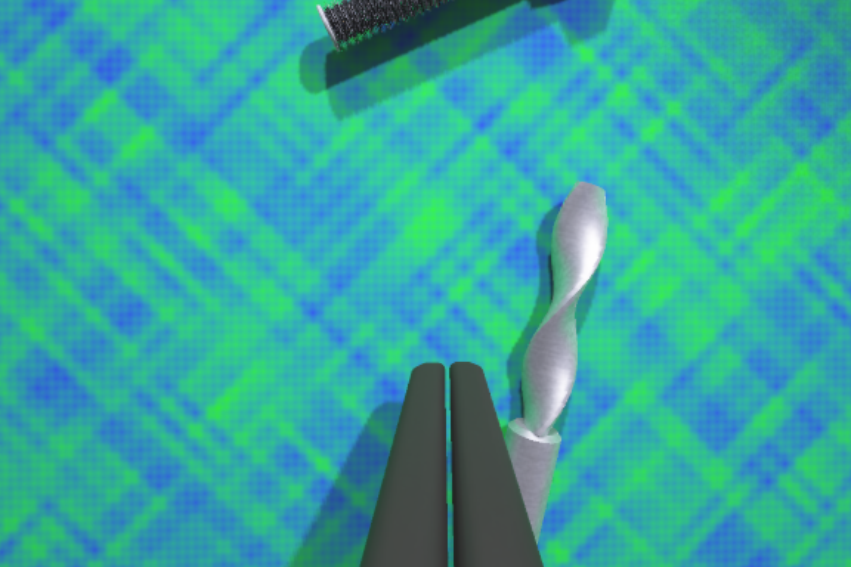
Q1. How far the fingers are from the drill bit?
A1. 0.024 m

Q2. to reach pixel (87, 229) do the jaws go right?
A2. no

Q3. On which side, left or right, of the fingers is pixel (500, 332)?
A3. right

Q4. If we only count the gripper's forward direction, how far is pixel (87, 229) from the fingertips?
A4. 0.026 m

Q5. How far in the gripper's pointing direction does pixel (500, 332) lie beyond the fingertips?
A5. 0.015 m

